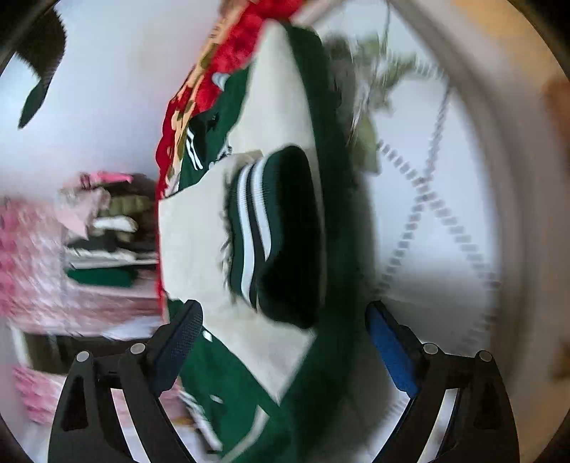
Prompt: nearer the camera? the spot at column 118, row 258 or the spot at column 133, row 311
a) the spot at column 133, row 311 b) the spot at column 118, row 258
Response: b)

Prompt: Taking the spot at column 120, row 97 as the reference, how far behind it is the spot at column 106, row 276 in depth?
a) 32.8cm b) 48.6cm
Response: b)

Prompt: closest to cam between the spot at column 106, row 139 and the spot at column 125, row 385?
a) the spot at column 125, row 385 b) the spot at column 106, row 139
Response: a)

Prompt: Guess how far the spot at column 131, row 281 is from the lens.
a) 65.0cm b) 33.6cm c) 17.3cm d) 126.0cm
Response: d)

